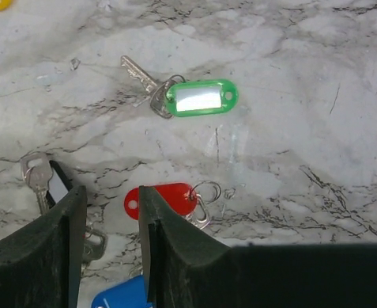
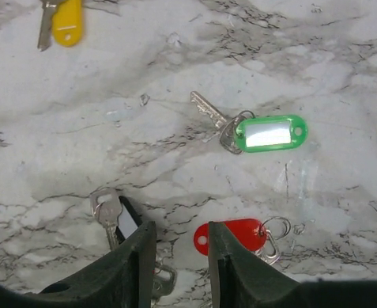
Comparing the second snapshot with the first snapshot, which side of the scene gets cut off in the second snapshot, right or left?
right
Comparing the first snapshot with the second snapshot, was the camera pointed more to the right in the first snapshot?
yes
